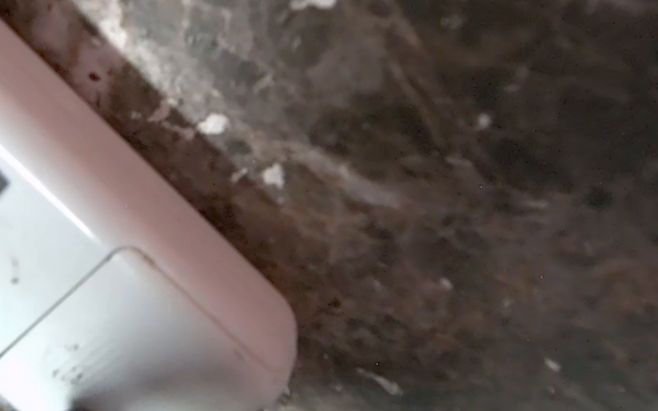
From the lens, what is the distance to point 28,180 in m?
0.065

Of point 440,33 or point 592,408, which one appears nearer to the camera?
point 440,33

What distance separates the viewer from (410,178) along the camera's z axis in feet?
0.282

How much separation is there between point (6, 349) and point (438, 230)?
71 millimetres

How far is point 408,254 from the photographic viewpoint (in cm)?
9.2

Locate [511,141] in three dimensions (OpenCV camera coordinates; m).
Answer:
(0.023, -0.009, 0.083)

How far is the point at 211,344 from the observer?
0.079 meters

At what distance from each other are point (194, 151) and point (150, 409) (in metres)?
0.039

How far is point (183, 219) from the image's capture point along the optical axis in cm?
7.8

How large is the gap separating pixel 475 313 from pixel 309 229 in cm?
2.8

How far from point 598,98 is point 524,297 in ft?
0.098

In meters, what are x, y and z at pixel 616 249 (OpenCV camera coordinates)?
(0.037, 0.005, 0.091)

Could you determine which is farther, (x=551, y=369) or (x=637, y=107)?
(x=551, y=369)

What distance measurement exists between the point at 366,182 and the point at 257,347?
2.8 centimetres

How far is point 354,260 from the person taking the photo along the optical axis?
3.67 inches

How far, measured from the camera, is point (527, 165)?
0.278 ft

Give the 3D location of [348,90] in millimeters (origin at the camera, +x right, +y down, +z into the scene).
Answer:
(2, -15, 79)

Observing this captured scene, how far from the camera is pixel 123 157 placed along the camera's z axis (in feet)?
0.243

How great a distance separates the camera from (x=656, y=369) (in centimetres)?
10.1

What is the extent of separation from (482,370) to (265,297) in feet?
0.126
